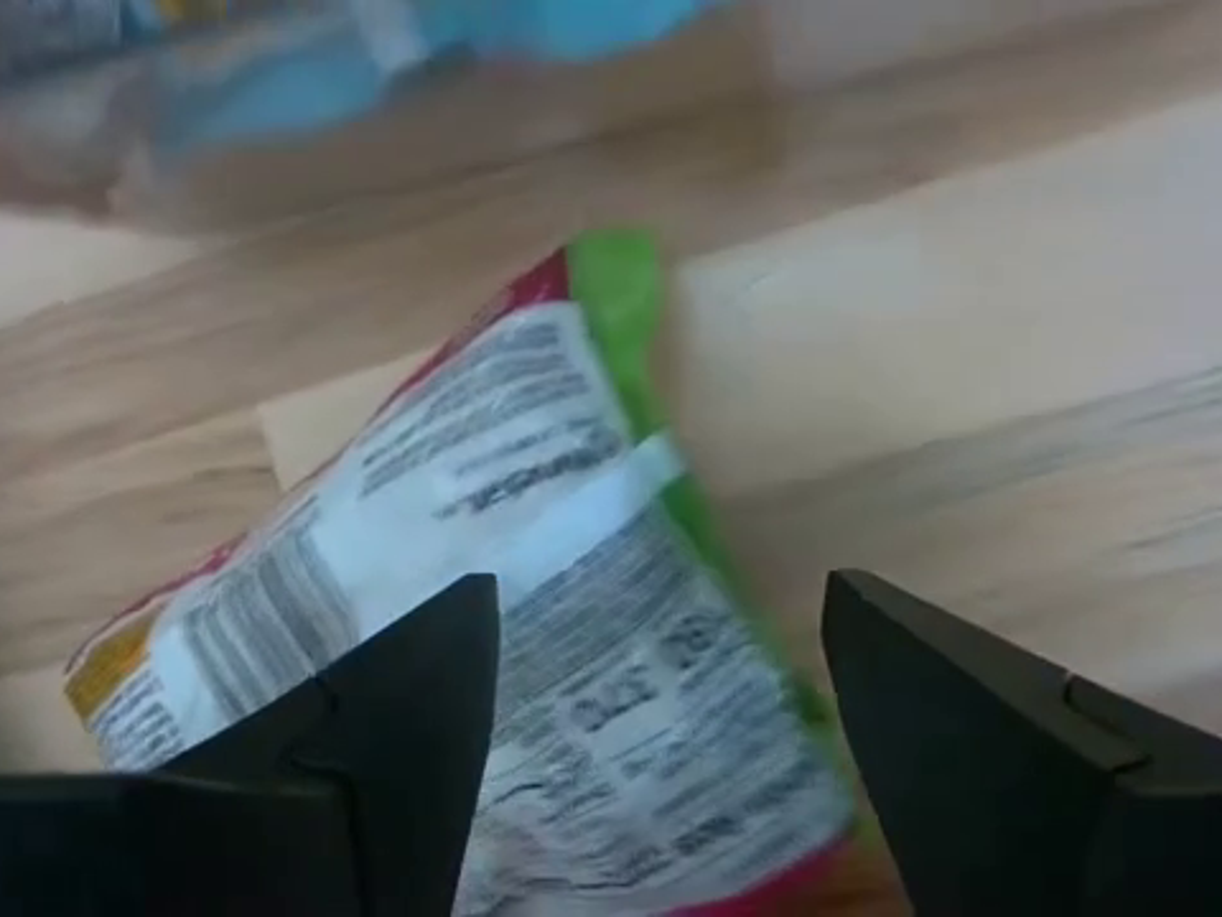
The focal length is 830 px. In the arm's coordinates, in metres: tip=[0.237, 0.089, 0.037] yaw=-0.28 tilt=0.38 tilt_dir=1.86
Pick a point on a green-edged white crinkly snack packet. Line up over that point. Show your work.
Green-edged white crinkly snack packet: pixel (520, 640)
Going straight down, the gripper lands at: (681, 599)
Offset right in the picture ≈ -0.022 m
Offset up in the picture ≈ -0.006 m
Picture right, in the arm's axes = (cos(yaw), sin(yaw)) = (cos(-0.28), sin(-0.28)) = (0.961, -0.276)
Picture up, in the arm's axes = (-sin(yaw), cos(yaw)) = (0.276, 0.961)
Move = offset right × picture right + offset up × picture up = -0.022 × (0.961, -0.276) + (-0.006) × (0.276, 0.961) = (-0.023, 0.000) m
New position = tip + move = (0.237, 0.089) + (-0.023, 0.000) = (0.214, 0.089) m
Distance to move = √((-0.023)² + 0.000²) = 0.023 m
Lined up already (within 0.02 m)? 0.023 ≥ 0.02, so no
